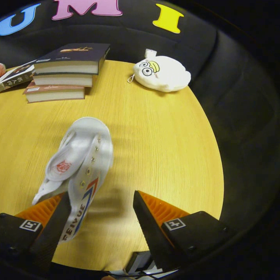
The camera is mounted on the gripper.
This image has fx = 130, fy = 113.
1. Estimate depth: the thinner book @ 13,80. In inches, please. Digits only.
8.0
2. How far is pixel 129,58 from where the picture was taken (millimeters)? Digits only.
605
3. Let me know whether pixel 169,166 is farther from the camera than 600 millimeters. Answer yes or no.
no
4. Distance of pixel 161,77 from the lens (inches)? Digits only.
13.7
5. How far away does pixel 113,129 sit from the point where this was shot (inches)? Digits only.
10.7
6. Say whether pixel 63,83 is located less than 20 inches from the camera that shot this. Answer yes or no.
yes
